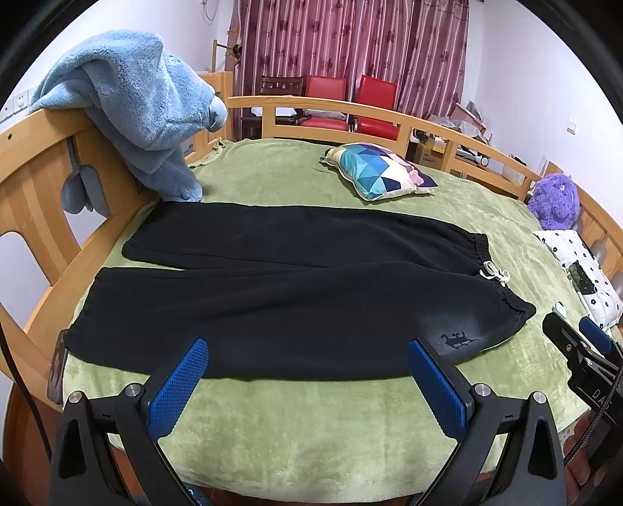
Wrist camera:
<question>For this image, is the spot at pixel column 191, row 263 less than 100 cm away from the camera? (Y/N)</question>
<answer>Y</answer>
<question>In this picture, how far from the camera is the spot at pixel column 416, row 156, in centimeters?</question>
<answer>about 166.7 cm</answer>
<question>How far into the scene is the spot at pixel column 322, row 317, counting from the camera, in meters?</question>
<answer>about 0.356 m</answer>
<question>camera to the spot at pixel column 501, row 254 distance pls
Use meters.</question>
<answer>about 0.572 m</answer>
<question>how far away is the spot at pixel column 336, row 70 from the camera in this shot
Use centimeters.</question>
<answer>about 160.0 cm</answer>
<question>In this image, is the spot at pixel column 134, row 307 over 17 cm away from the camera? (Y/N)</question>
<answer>Y</answer>
